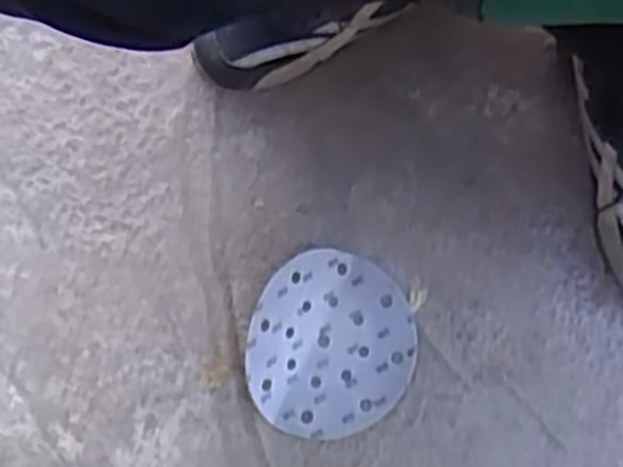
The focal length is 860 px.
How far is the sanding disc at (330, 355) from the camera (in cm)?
66.4
